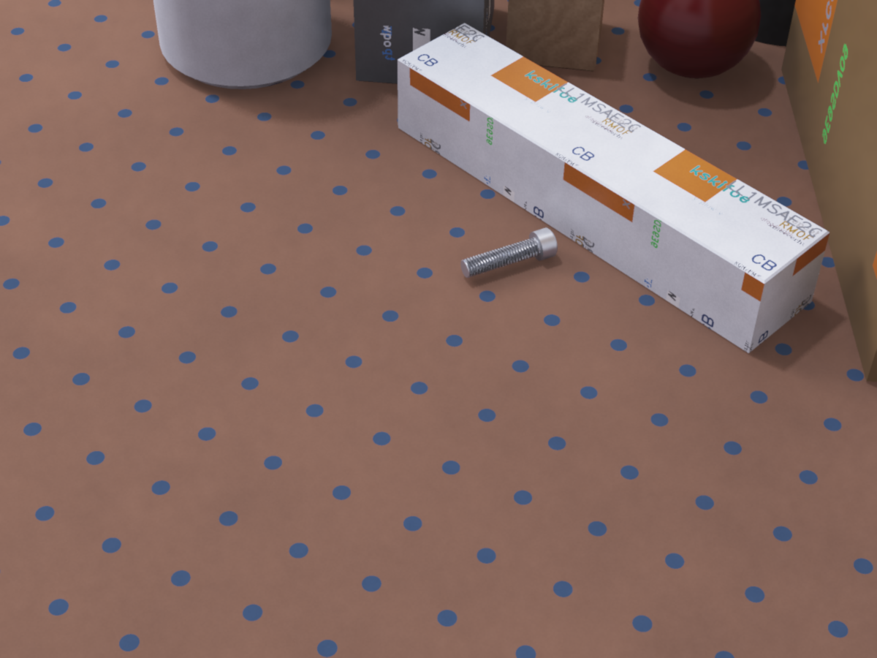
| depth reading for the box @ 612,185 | 588 mm |
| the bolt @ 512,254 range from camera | 604 mm |
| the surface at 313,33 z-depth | 690 mm |
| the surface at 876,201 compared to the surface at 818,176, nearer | the surface at 876,201 |
